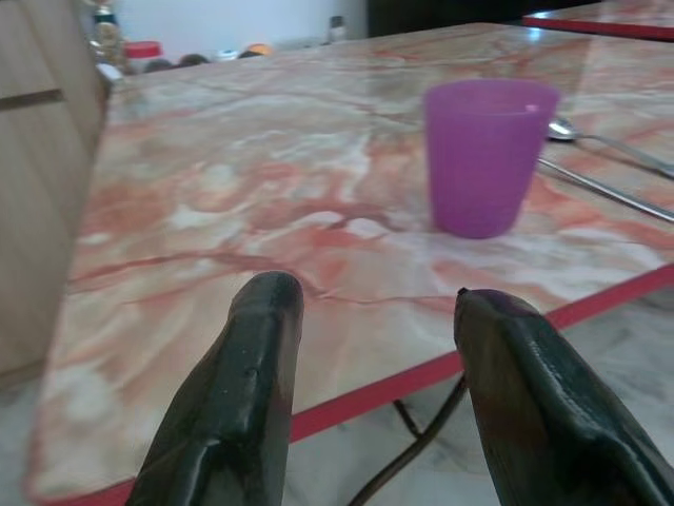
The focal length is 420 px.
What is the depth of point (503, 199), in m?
0.245
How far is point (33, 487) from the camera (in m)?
0.164
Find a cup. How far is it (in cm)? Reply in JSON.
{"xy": [487, 155], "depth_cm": 22.4}
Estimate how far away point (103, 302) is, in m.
0.252
